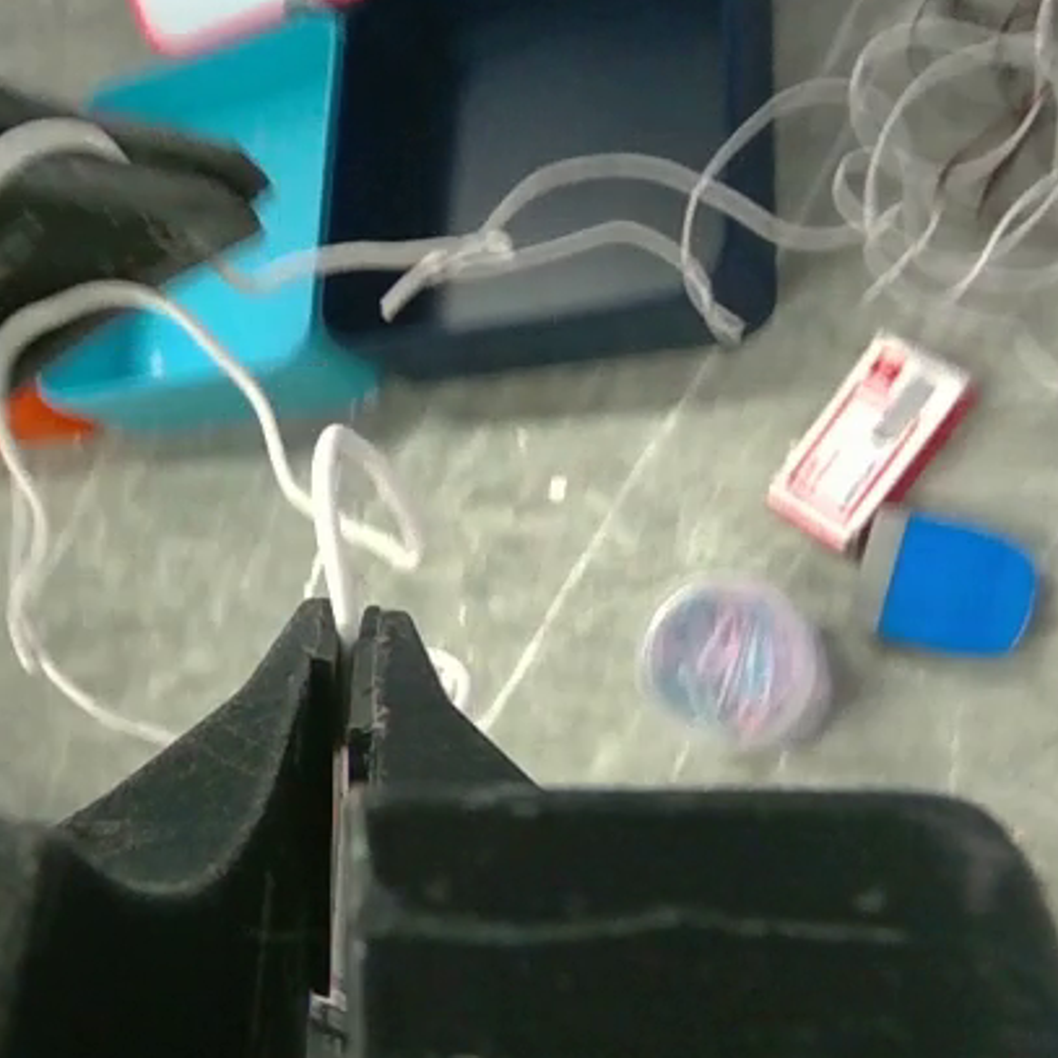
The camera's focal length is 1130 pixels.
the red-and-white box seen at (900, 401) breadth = 39 mm.
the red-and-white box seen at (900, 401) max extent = 75 mm.
